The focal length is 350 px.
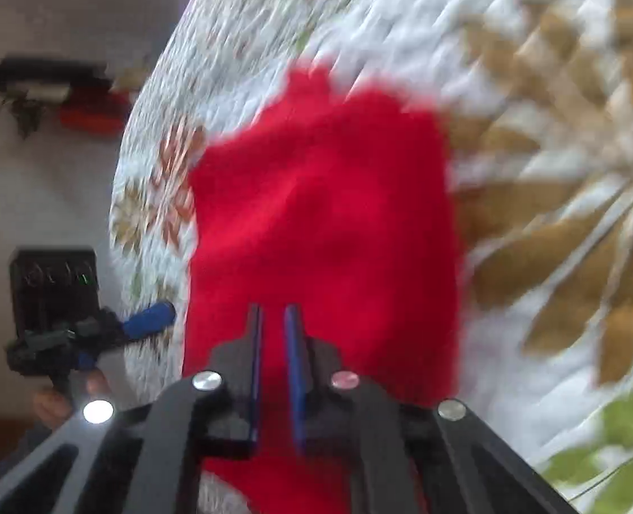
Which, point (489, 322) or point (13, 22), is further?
point (13, 22)

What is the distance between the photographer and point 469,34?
0.118 m

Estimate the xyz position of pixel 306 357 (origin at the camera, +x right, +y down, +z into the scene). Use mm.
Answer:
(-3, 28, 96)

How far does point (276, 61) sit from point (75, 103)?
1.975 m

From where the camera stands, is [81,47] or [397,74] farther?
[81,47]

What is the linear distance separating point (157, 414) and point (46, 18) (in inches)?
106.15

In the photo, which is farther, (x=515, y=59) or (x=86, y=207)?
(x=86, y=207)

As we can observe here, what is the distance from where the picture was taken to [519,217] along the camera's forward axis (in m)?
0.111

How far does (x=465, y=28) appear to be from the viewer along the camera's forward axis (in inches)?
4.68

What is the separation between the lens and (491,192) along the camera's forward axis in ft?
0.392

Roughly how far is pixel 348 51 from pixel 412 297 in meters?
0.141

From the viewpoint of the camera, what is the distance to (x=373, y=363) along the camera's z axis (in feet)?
0.447

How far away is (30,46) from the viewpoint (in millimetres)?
1306

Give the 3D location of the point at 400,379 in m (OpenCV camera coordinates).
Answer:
(0.035, 0.050, 0.133)

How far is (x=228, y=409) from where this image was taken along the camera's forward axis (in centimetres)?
7.7

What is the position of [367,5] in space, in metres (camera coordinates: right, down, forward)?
(0.034, -0.144, 0.161)

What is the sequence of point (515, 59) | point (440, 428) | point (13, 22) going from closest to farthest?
point (440, 428) < point (515, 59) < point (13, 22)

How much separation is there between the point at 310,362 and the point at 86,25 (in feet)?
8.967

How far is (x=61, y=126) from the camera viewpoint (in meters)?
1.561

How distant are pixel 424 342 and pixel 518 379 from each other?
0.139ft

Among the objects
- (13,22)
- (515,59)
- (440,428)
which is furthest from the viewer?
(13,22)

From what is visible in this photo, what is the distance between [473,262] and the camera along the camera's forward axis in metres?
0.125

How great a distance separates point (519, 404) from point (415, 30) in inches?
6.78
